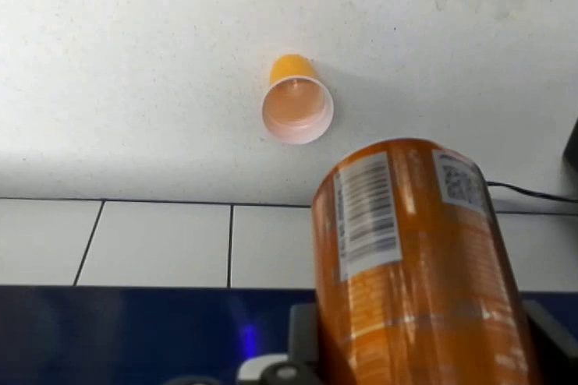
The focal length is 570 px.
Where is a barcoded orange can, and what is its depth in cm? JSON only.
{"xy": [426, 344], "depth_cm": 12.8}
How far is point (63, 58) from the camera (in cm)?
75.9
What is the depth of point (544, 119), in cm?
87.4
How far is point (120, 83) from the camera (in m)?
0.787
